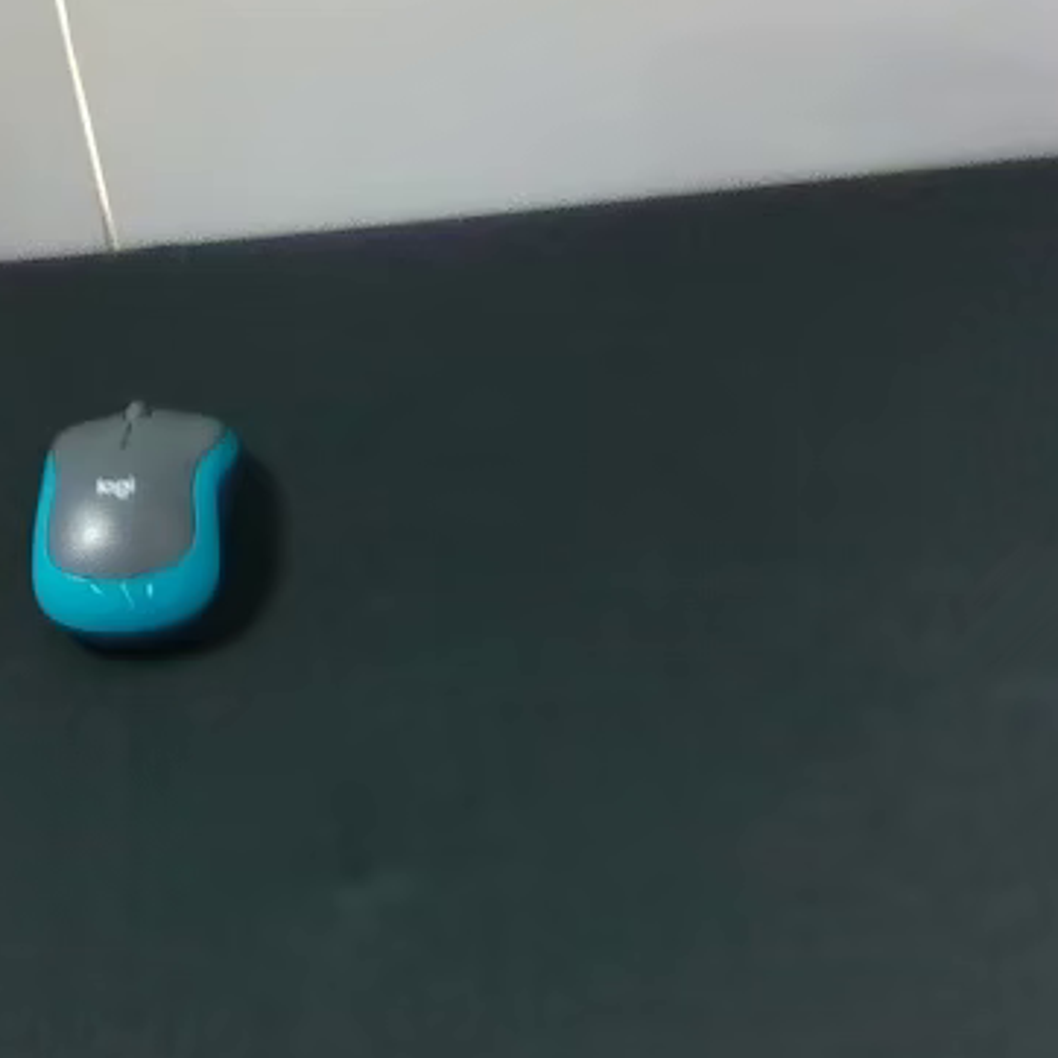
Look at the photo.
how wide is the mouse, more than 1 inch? Yes.
